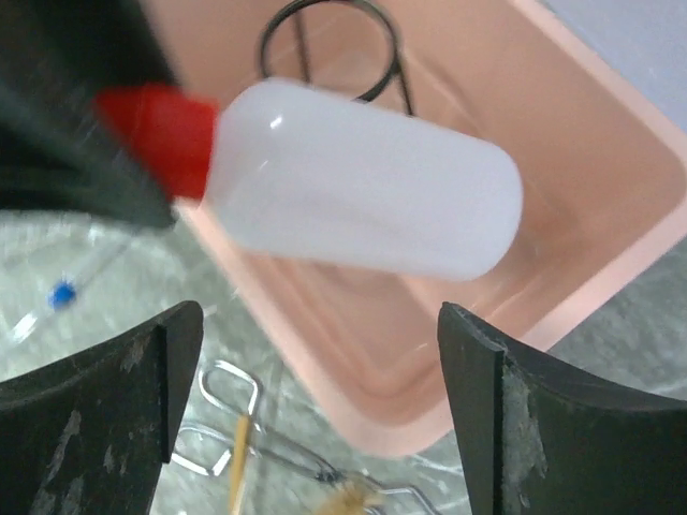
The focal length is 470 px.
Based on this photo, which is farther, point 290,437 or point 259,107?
point 290,437

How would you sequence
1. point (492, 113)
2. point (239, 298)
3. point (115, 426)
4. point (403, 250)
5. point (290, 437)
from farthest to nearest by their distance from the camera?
point (239, 298) → point (290, 437) → point (492, 113) → point (403, 250) → point (115, 426)

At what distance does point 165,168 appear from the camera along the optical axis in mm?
132

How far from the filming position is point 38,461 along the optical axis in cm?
6.9

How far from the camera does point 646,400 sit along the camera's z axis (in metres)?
0.072

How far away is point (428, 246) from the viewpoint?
6.30 inches

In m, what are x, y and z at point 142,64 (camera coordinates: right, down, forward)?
(-0.057, -0.055, 0.130)

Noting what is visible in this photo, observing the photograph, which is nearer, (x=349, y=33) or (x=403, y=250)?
(x=403, y=250)

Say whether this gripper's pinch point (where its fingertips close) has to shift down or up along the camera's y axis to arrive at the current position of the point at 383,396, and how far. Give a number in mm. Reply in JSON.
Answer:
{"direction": "down", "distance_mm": 82}

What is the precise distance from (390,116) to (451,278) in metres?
0.065

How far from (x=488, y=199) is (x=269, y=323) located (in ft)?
0.356

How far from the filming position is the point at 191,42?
0.987 feet

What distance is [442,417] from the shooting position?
19.6 cm

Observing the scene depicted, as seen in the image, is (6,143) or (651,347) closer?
(6,143)

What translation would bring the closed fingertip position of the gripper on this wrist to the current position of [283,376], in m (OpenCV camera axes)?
(-0.036, 0.070, 0.195)

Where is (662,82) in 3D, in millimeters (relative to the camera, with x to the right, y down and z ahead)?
(251, -138, 365)

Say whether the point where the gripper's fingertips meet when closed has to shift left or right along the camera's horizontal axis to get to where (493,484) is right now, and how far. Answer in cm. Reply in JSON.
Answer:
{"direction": "right", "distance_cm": 3.9}

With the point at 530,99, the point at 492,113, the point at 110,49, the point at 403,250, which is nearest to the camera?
the point at 110,49

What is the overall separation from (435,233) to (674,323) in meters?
0.284

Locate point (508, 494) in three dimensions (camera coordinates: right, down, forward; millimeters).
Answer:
(32, 45, 89)

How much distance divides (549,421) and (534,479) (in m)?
0.013

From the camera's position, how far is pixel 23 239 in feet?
1.252

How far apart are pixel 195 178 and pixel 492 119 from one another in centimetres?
23.4

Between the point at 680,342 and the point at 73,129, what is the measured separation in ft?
1.293

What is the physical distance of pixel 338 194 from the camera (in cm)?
14.2

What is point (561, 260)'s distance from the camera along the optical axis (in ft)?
1.093

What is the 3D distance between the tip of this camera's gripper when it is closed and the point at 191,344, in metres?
0.040
